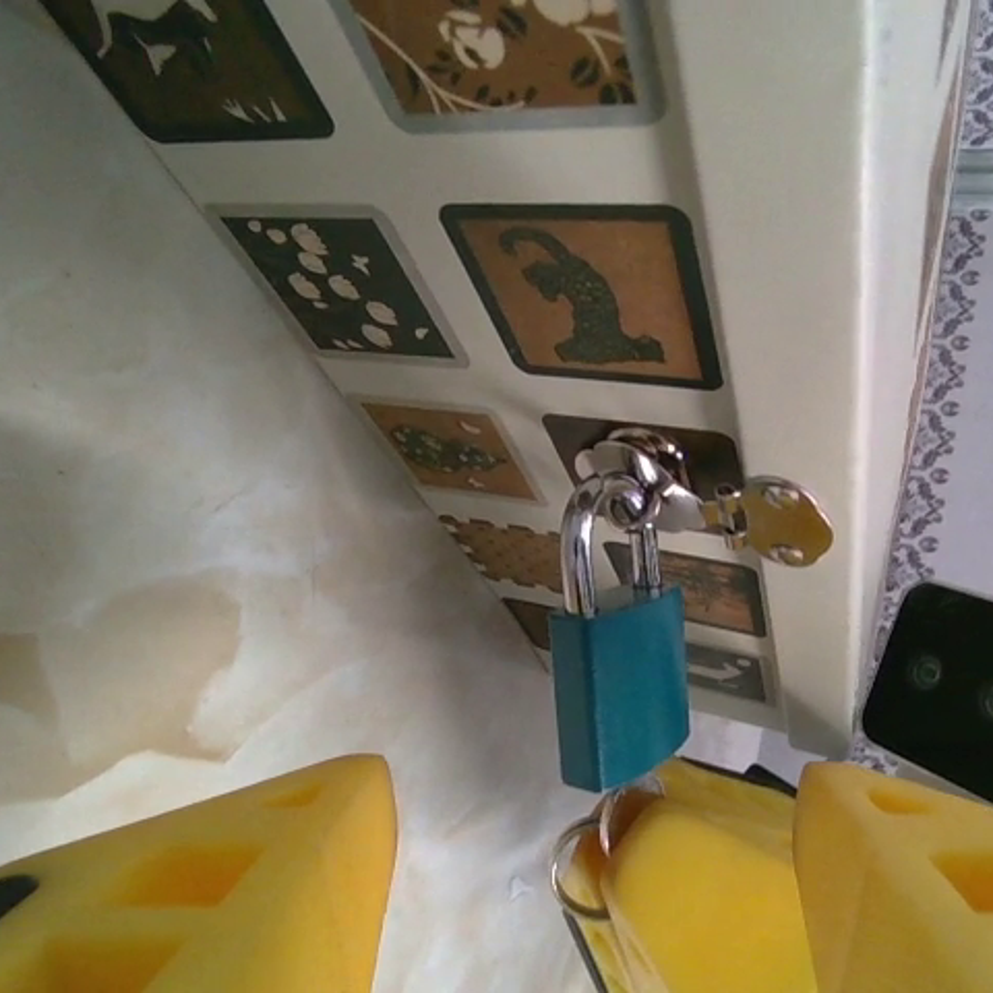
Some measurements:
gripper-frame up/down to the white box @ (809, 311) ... Up by 5.4 cm.
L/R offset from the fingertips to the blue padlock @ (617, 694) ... Right by 0.3 cm.
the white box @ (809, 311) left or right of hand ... Right.
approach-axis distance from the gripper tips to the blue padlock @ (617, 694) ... 2.2 cm.
